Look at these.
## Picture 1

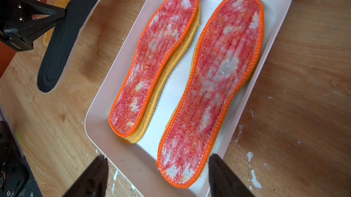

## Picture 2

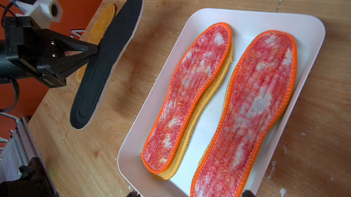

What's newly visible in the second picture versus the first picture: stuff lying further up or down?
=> Up
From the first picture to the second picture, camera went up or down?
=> Up
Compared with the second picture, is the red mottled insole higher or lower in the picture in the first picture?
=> Higher
